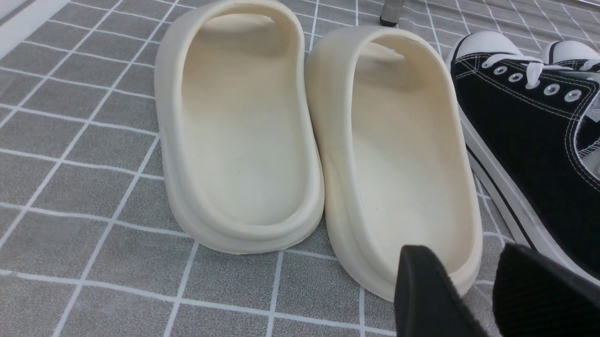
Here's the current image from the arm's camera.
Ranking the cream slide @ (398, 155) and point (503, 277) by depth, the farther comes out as the cream slide @ (398, 155).
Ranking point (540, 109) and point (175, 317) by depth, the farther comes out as point (540, 109).
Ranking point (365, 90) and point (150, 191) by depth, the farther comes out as point (365, 90).
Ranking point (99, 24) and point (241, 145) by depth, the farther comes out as point (99, 24).
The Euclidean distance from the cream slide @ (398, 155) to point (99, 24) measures 0.29 m.
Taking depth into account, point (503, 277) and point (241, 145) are 0.19 m apart.
